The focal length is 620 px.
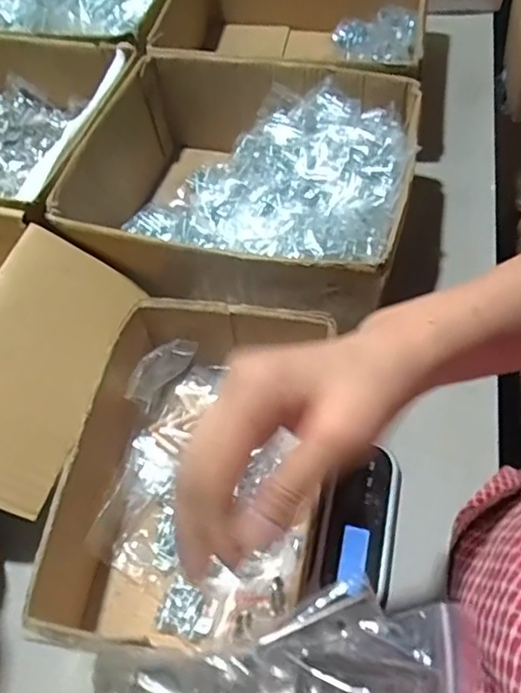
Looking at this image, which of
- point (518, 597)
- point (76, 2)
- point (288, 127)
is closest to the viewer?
point (518, 597)

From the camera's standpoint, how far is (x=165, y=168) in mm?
772

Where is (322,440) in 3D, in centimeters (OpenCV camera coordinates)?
(2.6, 4.0, 26.5)

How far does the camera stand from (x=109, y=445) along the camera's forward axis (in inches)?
18.70

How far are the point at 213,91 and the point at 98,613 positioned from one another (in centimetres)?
56.2

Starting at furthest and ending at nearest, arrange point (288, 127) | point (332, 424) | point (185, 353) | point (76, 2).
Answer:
1. point (76, 2)
2. point (288, 127)
3. point (185, 353)
4. point (332, 424)

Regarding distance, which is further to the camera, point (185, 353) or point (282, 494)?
point (185, 353)

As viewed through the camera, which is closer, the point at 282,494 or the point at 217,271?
the point at 282,494

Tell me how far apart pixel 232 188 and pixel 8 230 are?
22.7 centimetres

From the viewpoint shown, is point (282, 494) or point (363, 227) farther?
point (363, 227)

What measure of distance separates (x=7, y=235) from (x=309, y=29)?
58.2 centimetres

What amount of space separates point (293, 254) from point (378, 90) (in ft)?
0.760

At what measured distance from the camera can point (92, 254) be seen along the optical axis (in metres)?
0.577

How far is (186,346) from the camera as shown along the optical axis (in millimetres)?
505

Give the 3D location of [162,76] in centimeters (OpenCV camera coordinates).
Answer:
(-11.3, -31.2, 72.3)

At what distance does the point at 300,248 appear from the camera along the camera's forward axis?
0.559m

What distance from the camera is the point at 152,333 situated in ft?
1.720

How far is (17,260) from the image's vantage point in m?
0.536

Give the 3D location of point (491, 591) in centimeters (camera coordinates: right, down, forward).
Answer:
(12.6, 13.4, 33.5)

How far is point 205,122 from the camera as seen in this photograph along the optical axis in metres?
0.757

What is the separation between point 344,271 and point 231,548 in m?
0.299

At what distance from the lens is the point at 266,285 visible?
553 millimetres

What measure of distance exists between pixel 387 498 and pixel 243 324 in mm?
191
